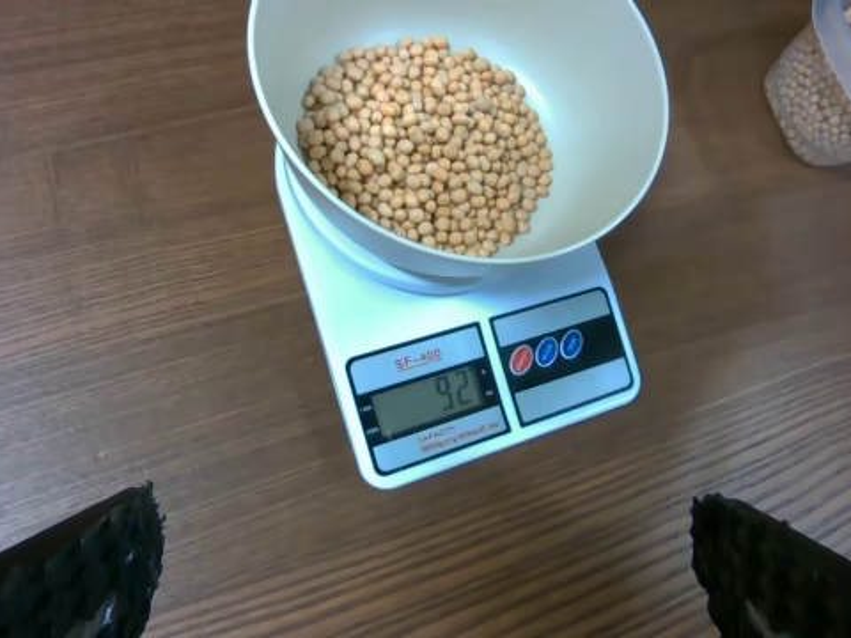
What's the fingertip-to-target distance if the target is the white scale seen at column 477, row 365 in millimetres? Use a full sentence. Distance from the claw tips to the white scale seen at column 477, row 365 is estimated at 183mm.
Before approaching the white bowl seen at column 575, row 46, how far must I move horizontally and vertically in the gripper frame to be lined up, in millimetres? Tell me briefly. Move the gripper 64mm to the right and 69mm up.
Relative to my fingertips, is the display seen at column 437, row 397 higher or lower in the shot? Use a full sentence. In the shot, the display seen at column 437, row 397 appears higher than the fingertips.
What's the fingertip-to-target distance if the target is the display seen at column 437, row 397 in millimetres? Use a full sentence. Distance from the claw tips to the display seen at column 437, row 397 is estimated at 174mm.
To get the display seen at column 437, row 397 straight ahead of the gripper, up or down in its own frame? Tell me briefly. Move down.
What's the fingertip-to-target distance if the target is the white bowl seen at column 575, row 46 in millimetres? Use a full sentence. Distance from the claw tips to the white bowl seen at column 575, row 46 is estimated at 249mm.
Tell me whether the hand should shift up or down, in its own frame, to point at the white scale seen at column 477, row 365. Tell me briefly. It's down.
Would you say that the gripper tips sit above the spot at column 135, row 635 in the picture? Yes.
